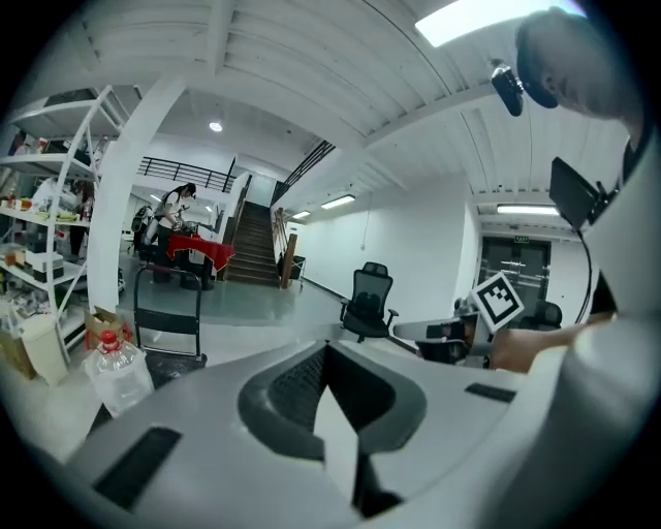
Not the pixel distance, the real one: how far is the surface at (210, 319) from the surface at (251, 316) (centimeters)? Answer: 47.6cm
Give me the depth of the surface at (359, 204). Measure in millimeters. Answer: 3606mm
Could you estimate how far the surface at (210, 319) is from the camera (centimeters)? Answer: 132.4cm
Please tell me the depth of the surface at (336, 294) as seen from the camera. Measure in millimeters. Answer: 3884mm
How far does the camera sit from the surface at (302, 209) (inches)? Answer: 208.5in
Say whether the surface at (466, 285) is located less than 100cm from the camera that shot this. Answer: no
